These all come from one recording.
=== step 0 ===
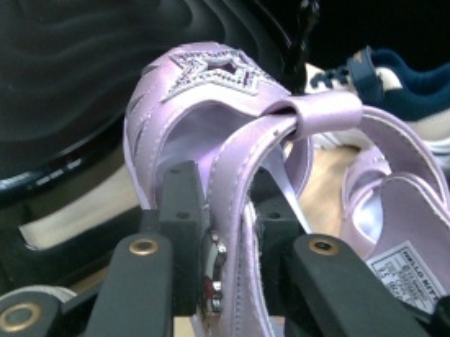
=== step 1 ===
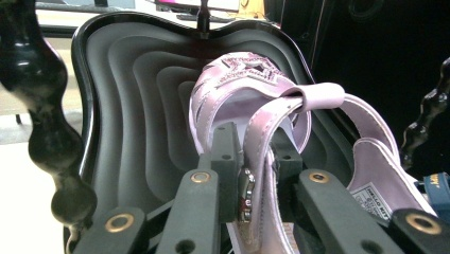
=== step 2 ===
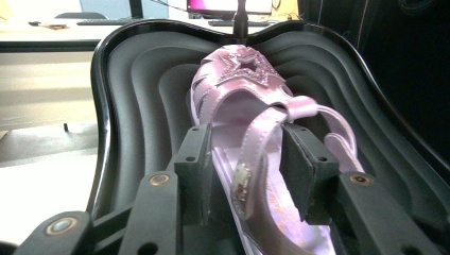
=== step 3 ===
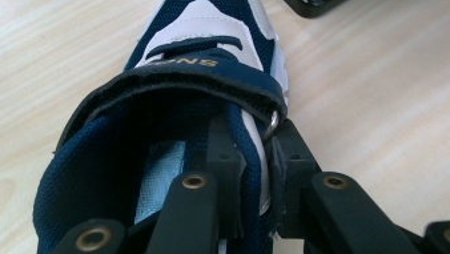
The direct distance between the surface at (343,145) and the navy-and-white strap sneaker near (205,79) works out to twelve centimetres.
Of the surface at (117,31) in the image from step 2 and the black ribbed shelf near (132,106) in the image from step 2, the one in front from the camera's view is the black ribbed shelf near (132,106) in the image from step 2.
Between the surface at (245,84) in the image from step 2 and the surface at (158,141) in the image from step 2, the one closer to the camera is the surface at (245,84) in the image from step 2.
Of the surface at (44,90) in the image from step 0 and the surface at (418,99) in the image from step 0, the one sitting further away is the surface at (418,99) in the image from step 0.
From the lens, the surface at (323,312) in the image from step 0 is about six centimetres away.
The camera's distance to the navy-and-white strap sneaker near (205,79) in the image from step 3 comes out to nine centimetres.
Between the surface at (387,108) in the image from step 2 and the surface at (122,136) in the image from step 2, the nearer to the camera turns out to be the surface at (122,136) in the image from step 2.
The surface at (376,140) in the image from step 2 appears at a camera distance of twenty-one centimetres.
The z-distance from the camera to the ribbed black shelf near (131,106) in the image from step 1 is twenty-two centimetres.
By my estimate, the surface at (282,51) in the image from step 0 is twenty-nine centimetres from the camera.
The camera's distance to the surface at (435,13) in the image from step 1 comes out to ninety-two centimetres.
